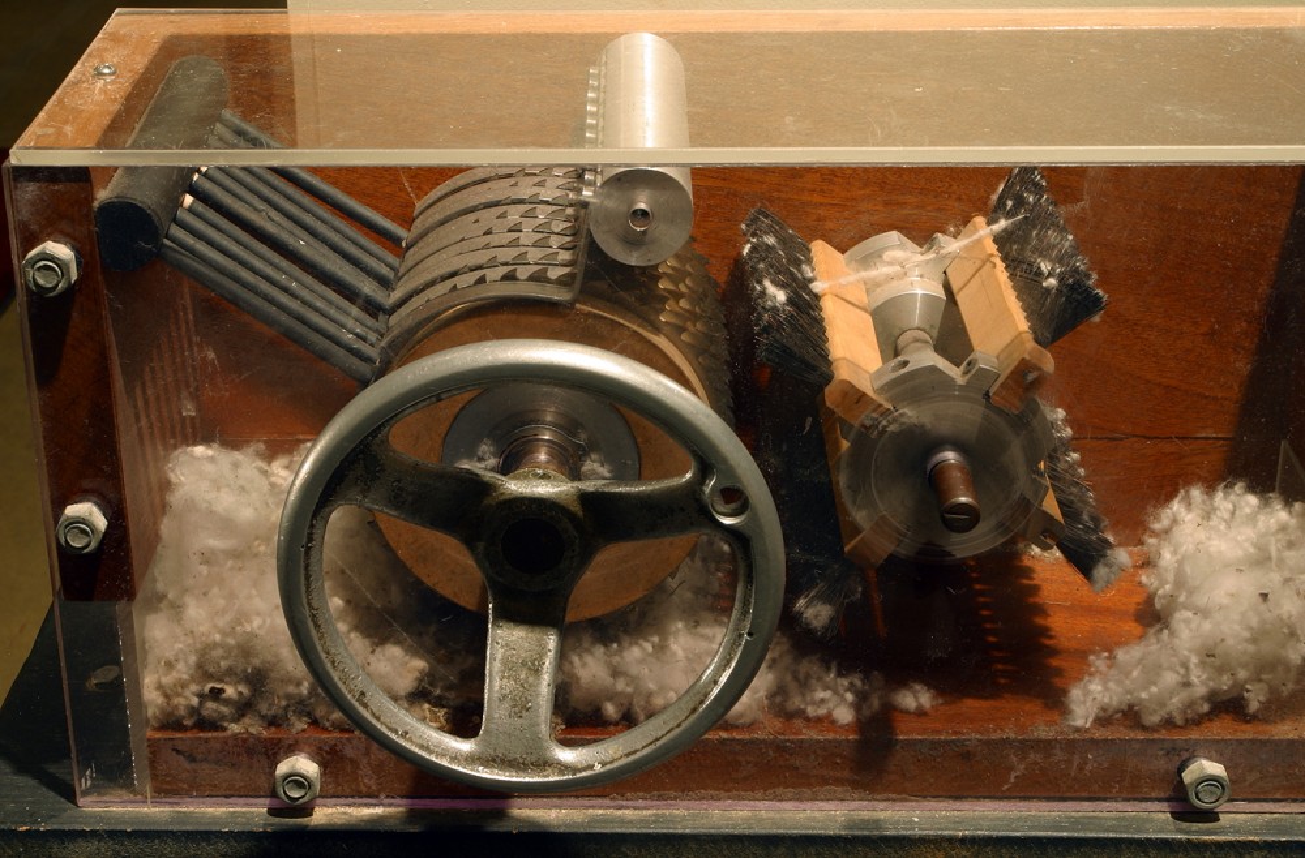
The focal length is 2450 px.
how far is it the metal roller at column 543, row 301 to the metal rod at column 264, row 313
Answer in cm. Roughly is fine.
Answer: 11
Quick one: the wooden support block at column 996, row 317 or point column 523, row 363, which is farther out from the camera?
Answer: wooden support block at column 996, row 317
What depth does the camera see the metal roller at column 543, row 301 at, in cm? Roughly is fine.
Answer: 82
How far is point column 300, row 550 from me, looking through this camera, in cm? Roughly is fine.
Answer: 77
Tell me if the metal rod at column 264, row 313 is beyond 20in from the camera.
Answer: yes
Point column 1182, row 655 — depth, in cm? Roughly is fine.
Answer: 89
